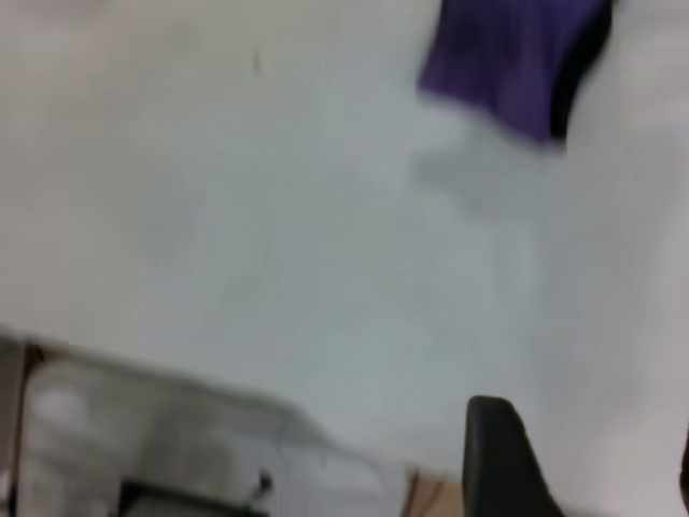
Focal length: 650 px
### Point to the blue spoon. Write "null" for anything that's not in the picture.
null

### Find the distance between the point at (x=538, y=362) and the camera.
0.448 metres

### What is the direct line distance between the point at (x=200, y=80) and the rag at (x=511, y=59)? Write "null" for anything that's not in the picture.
0.195 metres

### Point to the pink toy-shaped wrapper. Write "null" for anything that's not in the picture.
null

